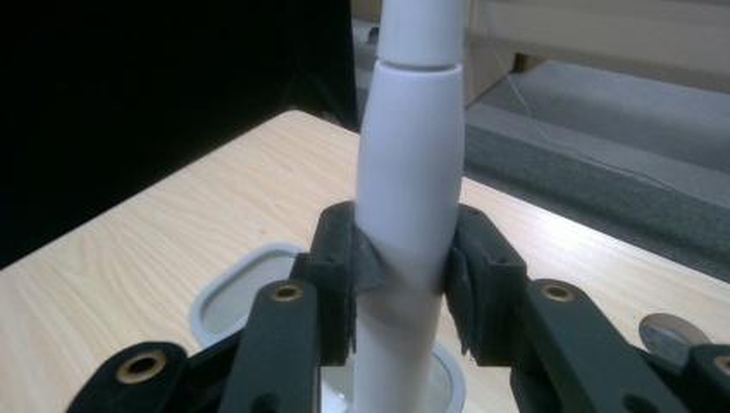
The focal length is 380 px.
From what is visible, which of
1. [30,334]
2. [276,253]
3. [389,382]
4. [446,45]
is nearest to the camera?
[446,45]

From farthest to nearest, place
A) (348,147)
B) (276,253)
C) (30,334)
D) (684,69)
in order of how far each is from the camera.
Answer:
(684,69) > (348,147) > (30,334) > (276,253)

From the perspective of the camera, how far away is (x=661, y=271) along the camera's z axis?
338 millimetres

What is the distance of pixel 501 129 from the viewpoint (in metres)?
1.73

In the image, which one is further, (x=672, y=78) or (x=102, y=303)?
(x=672, y=78)

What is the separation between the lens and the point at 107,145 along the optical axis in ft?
2.79

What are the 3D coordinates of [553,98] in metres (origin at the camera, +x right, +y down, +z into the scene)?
(0.958, -0.544, 1.886)

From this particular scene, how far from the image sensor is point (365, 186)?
0.09m

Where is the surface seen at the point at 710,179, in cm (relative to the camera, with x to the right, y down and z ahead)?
(129.5, -9.9, 139.2)

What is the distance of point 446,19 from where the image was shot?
0.07 meters

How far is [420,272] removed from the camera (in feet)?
0.29

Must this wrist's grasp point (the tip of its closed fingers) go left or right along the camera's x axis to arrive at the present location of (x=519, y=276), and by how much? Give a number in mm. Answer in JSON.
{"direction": "right", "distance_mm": 22}

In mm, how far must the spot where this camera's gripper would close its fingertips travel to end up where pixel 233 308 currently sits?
153

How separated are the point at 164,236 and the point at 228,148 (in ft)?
0.56

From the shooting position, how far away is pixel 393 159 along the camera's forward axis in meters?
0.08

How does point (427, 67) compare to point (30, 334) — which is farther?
point (30, 334)

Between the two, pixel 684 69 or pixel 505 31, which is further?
pixel 505 31

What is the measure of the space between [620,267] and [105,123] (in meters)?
0.98

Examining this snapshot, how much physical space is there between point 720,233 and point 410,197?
65.93 inches

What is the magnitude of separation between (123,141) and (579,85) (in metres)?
2.09

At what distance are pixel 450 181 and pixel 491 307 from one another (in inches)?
1.08

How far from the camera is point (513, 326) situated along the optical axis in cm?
7.5

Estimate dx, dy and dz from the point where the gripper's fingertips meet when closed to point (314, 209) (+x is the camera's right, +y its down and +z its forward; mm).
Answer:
(-67, -3, 321)

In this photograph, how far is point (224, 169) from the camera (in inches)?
19.83

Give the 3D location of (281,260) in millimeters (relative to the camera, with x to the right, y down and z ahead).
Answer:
(-54, 35, 243)

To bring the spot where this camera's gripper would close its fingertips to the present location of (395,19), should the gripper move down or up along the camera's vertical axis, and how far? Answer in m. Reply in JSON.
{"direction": "up", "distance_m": 0.042}

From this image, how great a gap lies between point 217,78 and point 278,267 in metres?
0.96
